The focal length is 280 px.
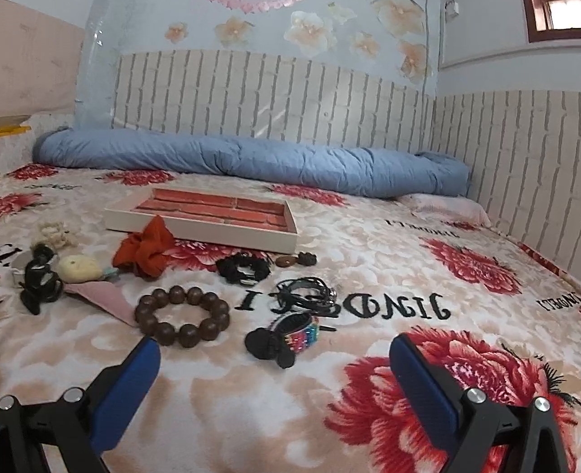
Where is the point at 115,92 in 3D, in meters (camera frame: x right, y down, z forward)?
(-0.956, -0.832, 1.179)

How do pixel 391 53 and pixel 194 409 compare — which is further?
pixel 391 53

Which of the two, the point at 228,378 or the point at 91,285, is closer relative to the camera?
the point at 228,378

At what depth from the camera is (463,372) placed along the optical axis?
197 mm

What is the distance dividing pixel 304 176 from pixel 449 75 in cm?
113.4

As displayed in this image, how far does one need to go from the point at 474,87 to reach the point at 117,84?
1.876m

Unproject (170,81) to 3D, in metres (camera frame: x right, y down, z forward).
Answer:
(-0.619, -0.837, 1.214)

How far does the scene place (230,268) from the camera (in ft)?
1.099

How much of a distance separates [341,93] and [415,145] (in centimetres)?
52.3

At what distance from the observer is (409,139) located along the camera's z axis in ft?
4.754

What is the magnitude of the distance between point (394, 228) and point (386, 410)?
583 millimetres

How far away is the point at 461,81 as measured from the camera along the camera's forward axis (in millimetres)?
1105

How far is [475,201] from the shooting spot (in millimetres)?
1057

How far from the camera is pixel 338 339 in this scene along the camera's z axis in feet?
0.823

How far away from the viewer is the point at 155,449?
106 mm

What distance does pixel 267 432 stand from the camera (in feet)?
0.450

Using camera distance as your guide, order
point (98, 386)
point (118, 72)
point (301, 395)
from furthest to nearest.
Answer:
point (118, 72) → point (301, 395) → point (98, 386)
